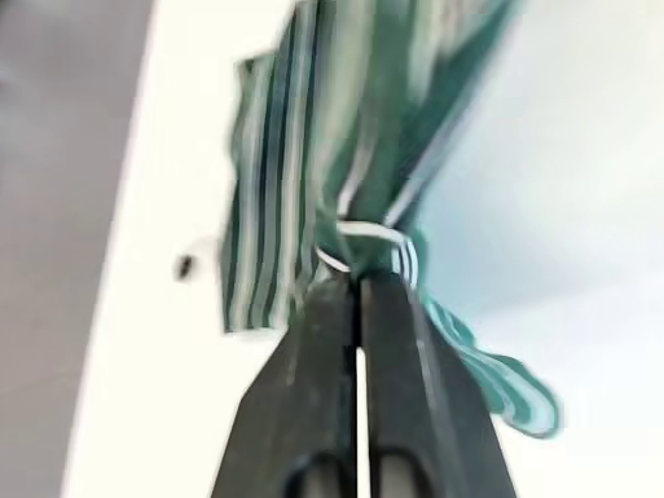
As far as I can tell, point (431,339) is 0.066 m from the camera.
The distance of point (431,339) from point (374,217) is about 0.034 m.
Comparing how far point (418,316) and point (104,321) are from the camera, the nearer is point (418,316).
Along the camera's viewing axis, point (374,217) is 0.090 m out.
From where the picture was taken, point (294,329) is about 0.072 m away.
Point (344,348) has a depth from the camera of 0.065 m.
